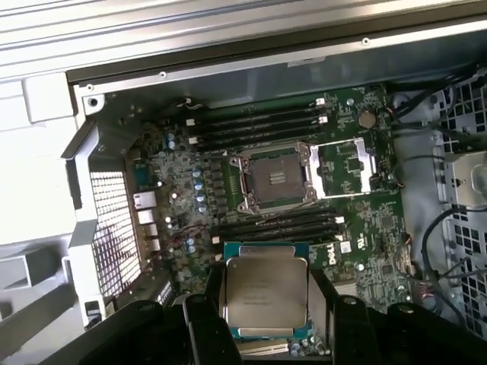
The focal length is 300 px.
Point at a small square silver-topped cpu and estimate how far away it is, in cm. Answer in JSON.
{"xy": [266, 287], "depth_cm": 15.9}
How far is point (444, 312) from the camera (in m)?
0.359
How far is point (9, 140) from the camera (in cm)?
22.2
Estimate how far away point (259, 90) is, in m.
0.302
